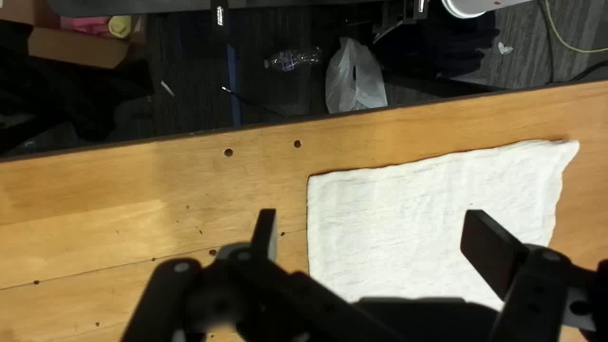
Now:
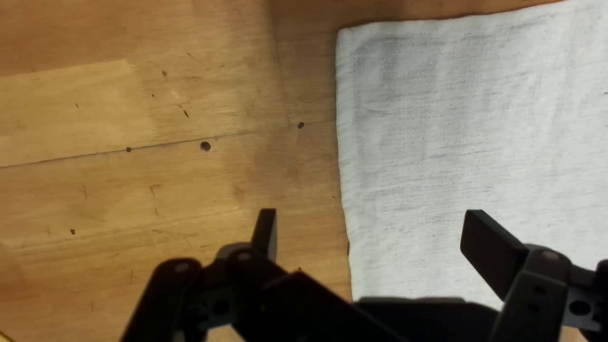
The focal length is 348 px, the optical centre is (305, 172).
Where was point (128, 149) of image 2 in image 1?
[153, 259]
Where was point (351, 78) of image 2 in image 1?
[317, 204]
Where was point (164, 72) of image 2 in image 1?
[187, 206]
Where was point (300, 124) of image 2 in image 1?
[282, 233]
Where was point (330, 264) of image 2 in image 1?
hidden
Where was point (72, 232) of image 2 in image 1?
[97, 324]
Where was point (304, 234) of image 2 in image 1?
hidden
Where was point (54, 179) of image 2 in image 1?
[89, 285]
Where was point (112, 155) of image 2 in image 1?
[140, 264]
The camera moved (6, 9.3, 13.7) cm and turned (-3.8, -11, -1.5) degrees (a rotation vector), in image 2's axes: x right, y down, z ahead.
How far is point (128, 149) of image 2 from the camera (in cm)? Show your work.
In image 1: (153, 259)
Lens distortion: small
With the camera's turn undone = (153, 259) rotated by (3.8, 11, 1.5) degrees = (227, 227)
Disparity in x = 227 - 128 = 99 px
Pixels from centre = 227 - 305 = -78 px
Depth = (focal length * move right - pixels from centre * move ahead) / disparity = (348 * 6 - (-78) * 13.7) / 99 = (2088 - (-1068.6)) / 99 = 3156.6 / 99 = 31.9 cm
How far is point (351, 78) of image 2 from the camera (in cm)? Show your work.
In image 1: (317, 204)
Lens distortion: small
With the camera's turn undone = (317, 204) rotated by (3.8, 11, 1.5) degrees = (384, 182)
Disparity in y = 182 - 78 = 104 px
Pixels from centre = 182 - 172 = 10 px
Depth = (focal length * move down - pixels from centre * move ahead) / disparity = (348 * 9.3 - 10 * 13.7) / 104 = (3236.4 - 137) / 104 = 3099.4 / 104 = 29.8 cm
